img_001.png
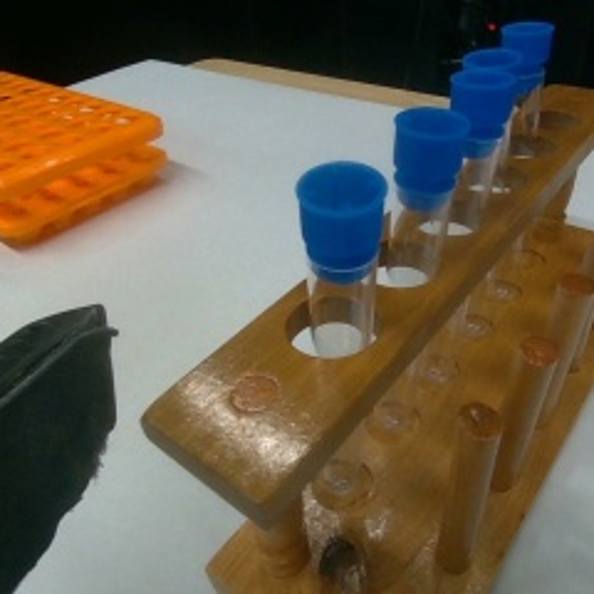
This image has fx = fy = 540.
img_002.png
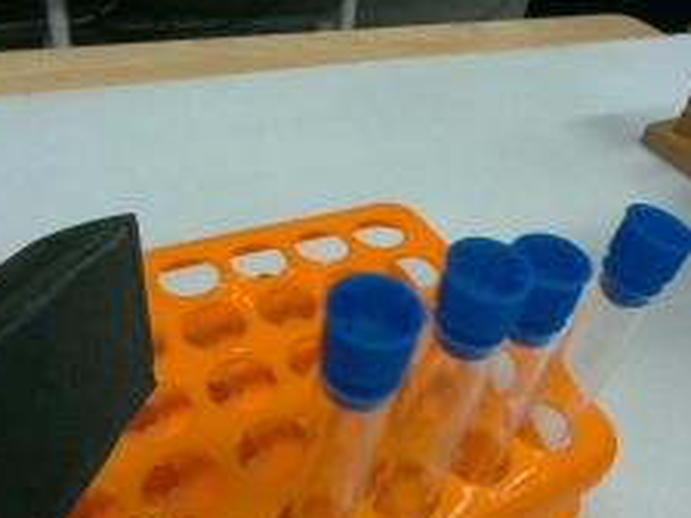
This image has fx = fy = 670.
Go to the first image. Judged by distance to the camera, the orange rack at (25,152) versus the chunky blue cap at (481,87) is farther.
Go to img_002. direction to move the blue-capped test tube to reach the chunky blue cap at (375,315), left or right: left
